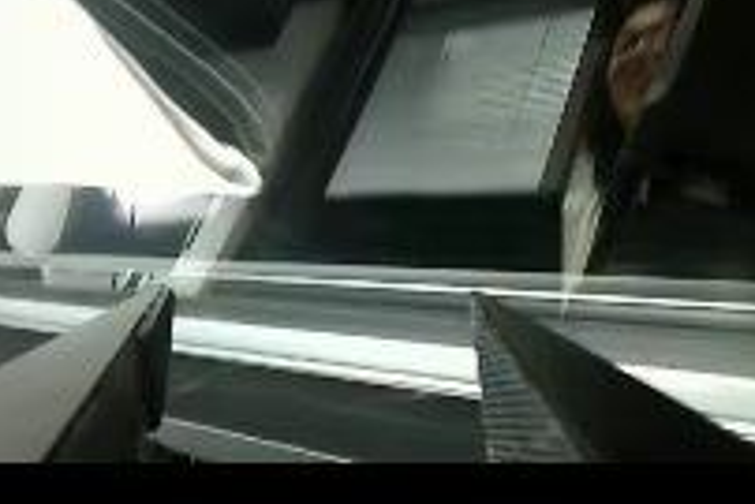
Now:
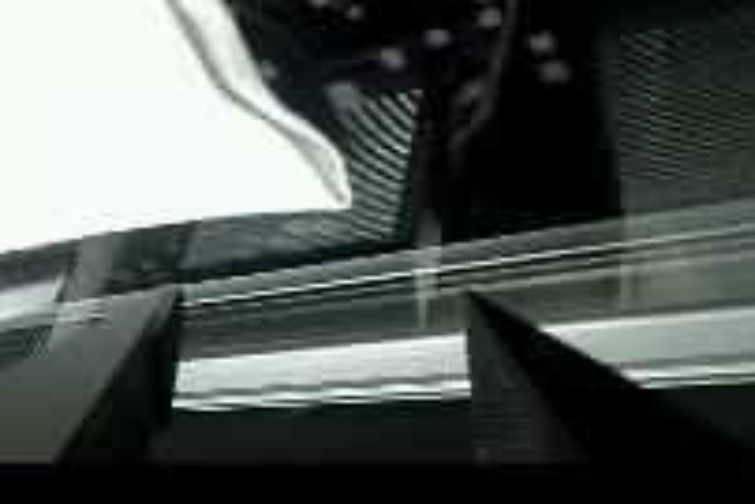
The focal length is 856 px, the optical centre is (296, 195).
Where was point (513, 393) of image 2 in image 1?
on the gripper
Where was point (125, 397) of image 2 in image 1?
on the gripper
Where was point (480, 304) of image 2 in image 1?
on the gripper
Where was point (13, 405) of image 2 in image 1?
on the gripper
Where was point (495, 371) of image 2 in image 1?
on the gripper
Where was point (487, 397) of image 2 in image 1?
on the gripper
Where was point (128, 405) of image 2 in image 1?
on the gripper
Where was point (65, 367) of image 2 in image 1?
on the gripper
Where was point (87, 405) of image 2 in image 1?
on the gripper
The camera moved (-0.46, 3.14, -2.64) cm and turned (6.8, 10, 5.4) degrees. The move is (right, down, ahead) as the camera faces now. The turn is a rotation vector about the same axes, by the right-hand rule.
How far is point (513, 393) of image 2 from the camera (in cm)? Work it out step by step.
In image 1: it moves with the camera, so can't triangulate
Estimated depth ≈ 13.6 cm
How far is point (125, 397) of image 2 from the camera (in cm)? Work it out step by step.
In image 1: it moves with the camera, so can't triangulate
Estimated depth ≈ 13.0 cm
